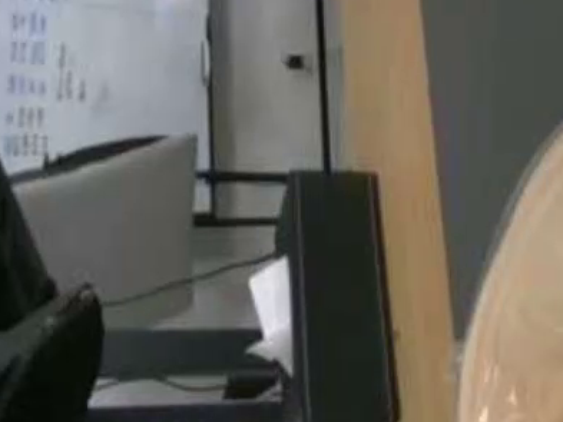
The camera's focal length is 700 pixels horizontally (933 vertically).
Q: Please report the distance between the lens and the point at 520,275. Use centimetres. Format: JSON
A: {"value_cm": 29.3}
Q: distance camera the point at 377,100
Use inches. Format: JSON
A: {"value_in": 28.7}
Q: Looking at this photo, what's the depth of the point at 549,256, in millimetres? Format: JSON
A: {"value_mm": 278}
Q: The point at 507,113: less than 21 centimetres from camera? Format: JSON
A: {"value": false}
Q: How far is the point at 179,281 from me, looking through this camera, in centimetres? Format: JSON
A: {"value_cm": 200.8}
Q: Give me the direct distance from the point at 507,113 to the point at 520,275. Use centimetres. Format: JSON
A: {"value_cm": 17.1}
